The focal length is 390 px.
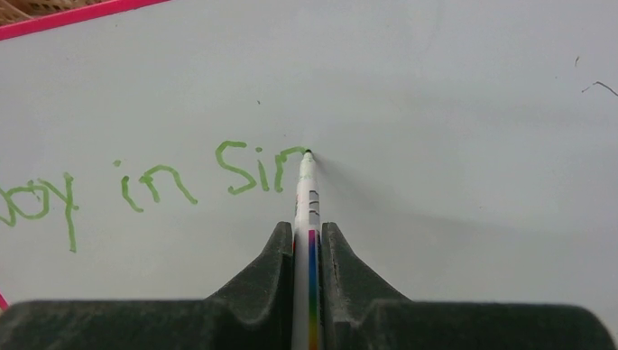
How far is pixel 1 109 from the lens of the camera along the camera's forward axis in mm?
202

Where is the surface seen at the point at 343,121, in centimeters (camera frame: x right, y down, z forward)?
(1.7, -2.7, 19.7)

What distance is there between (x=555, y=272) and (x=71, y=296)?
30.2 centimetres

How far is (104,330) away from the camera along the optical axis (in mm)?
33

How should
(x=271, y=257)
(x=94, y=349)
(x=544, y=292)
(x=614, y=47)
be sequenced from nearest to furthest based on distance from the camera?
(x=94, y=349) → (x=271, y=257) → (x=614, y=47) → (x=544, y=292)

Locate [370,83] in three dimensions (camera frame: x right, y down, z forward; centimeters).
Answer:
(2.9, -4.4, 18.9)

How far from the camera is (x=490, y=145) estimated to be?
0.199 meters

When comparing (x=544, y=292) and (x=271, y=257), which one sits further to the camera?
(x=544, y=292)

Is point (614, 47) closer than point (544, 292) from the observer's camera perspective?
Yes

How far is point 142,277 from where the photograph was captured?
24.2 cm

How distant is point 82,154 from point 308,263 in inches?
6.39

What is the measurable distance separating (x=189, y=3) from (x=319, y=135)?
8.5cm

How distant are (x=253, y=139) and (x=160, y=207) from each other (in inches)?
2.73

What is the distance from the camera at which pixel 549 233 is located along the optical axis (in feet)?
0.714

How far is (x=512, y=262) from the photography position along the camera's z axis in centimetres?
22.6

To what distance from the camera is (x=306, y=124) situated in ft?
0.652

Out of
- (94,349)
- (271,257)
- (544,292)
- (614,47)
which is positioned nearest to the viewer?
(94,349)

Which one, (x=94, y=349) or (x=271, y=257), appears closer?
(x=94, y=349)

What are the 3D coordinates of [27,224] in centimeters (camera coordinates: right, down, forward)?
(-16.6, 2.9, 22.9)

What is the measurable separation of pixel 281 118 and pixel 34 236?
0.549 feet

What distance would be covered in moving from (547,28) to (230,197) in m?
0.174

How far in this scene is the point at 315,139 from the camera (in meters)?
0.202

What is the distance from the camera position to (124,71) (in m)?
0.191
